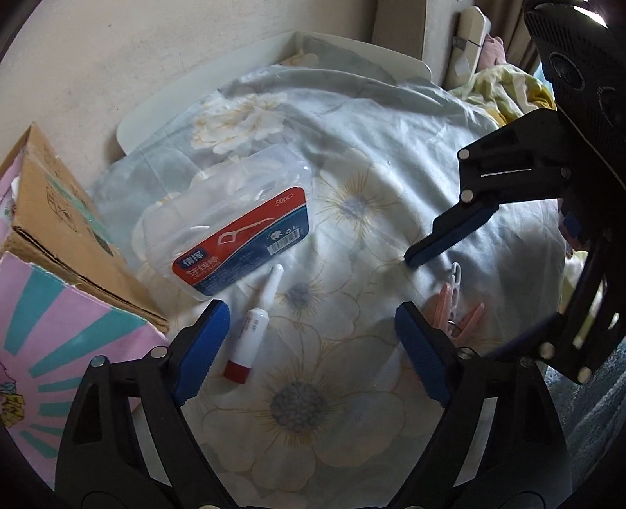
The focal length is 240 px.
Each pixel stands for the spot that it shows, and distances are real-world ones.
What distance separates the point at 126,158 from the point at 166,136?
54 millimetres

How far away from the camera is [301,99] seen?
225mm

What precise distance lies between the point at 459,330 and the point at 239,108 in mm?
277

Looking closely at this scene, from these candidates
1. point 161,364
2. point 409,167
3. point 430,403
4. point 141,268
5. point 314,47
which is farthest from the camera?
point 314,47

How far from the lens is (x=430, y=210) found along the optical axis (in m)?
0.160

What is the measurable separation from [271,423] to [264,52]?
0.402 meters

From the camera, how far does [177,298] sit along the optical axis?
0.427ft

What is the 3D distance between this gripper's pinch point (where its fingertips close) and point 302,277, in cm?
1.8

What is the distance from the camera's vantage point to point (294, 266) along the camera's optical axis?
0.142 meters

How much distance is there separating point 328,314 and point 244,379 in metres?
0.059

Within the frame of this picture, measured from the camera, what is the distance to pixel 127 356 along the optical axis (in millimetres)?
73

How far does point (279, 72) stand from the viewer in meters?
0.243

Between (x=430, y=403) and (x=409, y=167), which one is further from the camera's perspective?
(x=409, y=167)

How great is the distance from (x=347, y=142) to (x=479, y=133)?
0.158 meters

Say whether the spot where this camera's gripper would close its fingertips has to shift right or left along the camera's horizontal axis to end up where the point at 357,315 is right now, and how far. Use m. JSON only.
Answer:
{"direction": "right", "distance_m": 0.025}

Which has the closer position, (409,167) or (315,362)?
(315,362)

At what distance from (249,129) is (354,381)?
0.217 metres

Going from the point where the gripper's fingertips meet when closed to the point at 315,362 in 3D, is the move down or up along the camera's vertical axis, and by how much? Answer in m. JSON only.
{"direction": "down", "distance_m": 0.030}

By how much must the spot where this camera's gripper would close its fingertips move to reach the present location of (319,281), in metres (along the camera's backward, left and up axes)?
(-0.008, -0.004, 0.012)

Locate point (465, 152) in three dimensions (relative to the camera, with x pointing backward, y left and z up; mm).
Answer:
(-97, -76, 45)

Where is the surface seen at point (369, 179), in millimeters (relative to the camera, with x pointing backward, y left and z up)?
(-170, -41, 46)

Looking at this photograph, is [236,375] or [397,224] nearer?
[236,375]

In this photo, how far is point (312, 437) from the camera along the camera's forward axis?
9.7cm

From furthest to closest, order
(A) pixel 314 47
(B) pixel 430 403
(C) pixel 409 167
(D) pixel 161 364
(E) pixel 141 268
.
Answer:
(A) pixel 314 47, (C) pixel 409 167, (E) pixel 141 268, (B) pixel 430 403, (D) pixel 161 364

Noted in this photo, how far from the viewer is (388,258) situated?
14.5cm

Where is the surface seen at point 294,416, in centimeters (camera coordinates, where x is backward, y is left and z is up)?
(-10.3, 1.0, -9.2)

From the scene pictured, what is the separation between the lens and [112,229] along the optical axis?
155 millimetres
